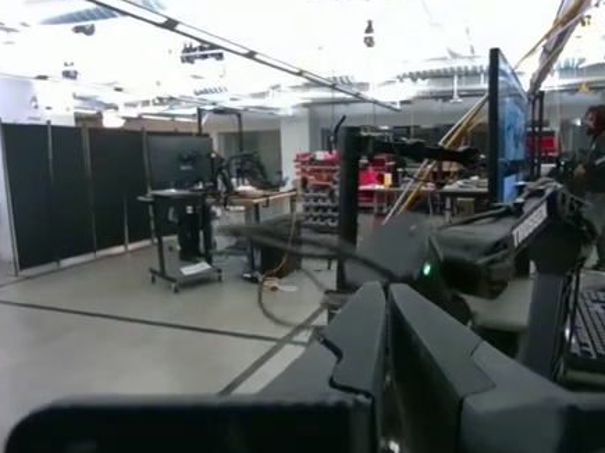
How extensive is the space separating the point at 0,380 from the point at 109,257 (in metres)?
2.864

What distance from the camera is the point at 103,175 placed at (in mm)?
5498

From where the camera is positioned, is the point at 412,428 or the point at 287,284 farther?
the point at 287,284

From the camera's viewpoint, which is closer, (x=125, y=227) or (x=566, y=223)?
(x=566, y=223)

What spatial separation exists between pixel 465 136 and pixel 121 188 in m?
5.225

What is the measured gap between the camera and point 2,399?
8.630ft

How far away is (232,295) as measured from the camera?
4.212 metres

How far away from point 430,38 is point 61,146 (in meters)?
4.308

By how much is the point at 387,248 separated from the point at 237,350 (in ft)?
9.618

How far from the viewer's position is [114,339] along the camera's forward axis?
336.2cm

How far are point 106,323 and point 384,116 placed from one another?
3.876 meters

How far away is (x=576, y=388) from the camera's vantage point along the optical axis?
0.747 meters

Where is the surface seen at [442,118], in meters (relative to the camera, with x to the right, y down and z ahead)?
(1.766, -1.349, 5.482)

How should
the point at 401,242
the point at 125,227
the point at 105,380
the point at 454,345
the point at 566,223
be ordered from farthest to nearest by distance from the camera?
the point at 125,227, the point at 105,380, the point at 566,223, the point at 401,242, the point at 454,345

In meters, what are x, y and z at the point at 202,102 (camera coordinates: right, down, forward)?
(-1.224, -1.547, 5.713)

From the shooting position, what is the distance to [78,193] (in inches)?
209.75

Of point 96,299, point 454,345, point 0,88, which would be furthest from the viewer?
point 0,88

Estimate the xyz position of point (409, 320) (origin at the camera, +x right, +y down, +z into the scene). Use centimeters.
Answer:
(2.0, 1.7, 8.2)

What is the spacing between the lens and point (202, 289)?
14.505 feet

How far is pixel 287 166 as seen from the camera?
5762 millimetres

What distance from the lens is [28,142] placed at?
4976 mm

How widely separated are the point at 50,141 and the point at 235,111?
2034mm
